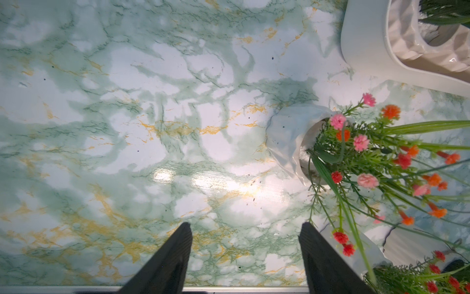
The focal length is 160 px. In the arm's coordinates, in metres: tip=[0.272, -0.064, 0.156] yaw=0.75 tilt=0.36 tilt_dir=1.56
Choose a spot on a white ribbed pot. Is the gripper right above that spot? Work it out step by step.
White ribbed pot: pixel (292, 130)
Spot straight below the gripper: (216, 154)
Offset right in the image ≈ 0.076 m
Offset up in the image ≈ 0.040 m
Image right, in the arm's axes = (cos(yaw), sin(yaw)) = (cos(0.75), sin(0.75)) = (0.732, 0.682)
Image up, in the arm's axes = (-sin(yaw), cos(yaw)) = (-0.682, 0.732)
Move = offset right × image right + offset up × image up = 0.076 × (0.732, 0.682) + 0.040 × (-0.682, 0.732) = (0.028, 0.081) m
Goal = tip + move = (0.272, -0.064) + (0.028, 0.081) = (0.300, 0.017) m
Length of the move = √(0.028² + 0.081²) = 0.086 m
Lined up (within 0.02 m)? 0.086 ≥ 0.02, so no
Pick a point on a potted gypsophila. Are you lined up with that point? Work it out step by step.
Potted gypsophila: pixel (361, 155)
Spot straight below the gripper: (216, 154)
Offset right in the image ≈ 0.087 m
Offset up in the image ≈ 0.034 m
Image right, in the arm's axes = (cos(yaw), sin(yaw)) = (cos(0.75), sin(0.75)) = (0.732, 0.682)
Image up, in the arm's axes = (-sin(yaw), cos(yaw)) = (-0.682, 0.732)
Move = offset right × image right + offset up × image up = 0.087 × (0.732, 0.682) + 0.034 × (-0.682, 0.732) = (0.040, 0.084) m
Goal = tip + move = (0.272, -0.064) + (0.040, 0.084) = (0.312, 0.020) m
Length of the move = √(0.040² + 0.084²) = 0.093 m
Lined up (within 0.02 m)? 0.093 ≥ 0.02, so no
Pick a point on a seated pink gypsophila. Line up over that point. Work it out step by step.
Seated pink gypsophila: pixel (368, 181)
Spot straight below the gripper: (216, 154)
Offset right in the image ≈ 0.083 m
Offset up in the image ≈ 0.021 m, ignoring height (the point only appears below the landing spot because of the viewpoint)
Image right, in the arm's axes = (cos(yaw), sin(yaw)) = (cos(0.75), sin(0.75)) = (0.732, 0.682)
Image up, in the arm's axes = (-sin(yaw), cos(yaw)) = (-0.682, 0.732)
Move = offset right × image right + offset up × image up = 0.083 × (0.732, 0.682) + 0.021 × (-0.682, 0.732) = (0.046, 0.072) m
Goal = tip + move = (0.272, -0.064) + (0.046, 0.072) = (0.318, 0.008) m
Length of the move = √(0.046² + 0.072²) = 0.085 m
Already lined up (within 0.02 m)? 0.085 ≥ 0.02, so no
